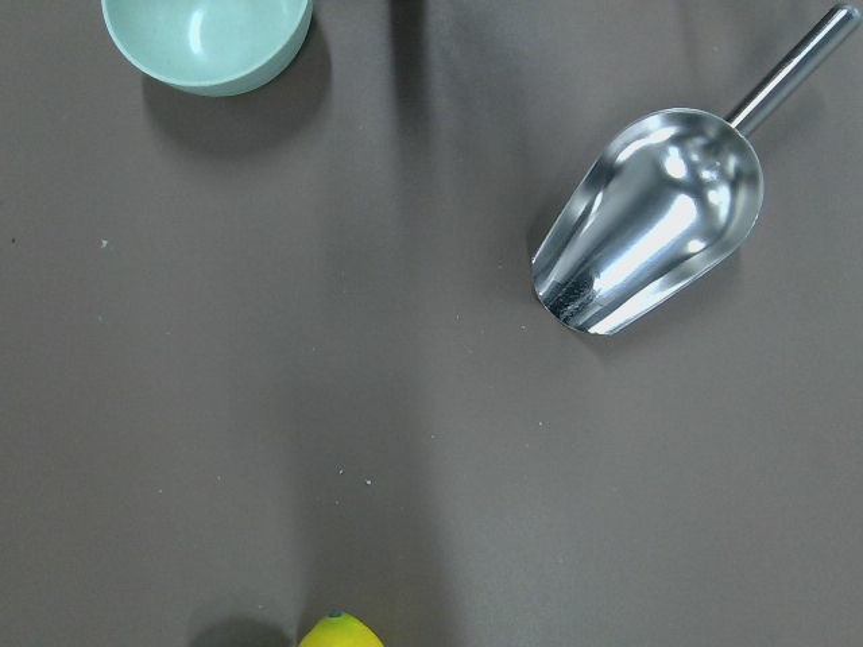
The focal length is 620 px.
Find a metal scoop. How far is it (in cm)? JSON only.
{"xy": [666, 202], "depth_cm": 38.2}
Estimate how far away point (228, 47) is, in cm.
43.3
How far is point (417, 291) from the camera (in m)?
0.414
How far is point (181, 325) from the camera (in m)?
0.425
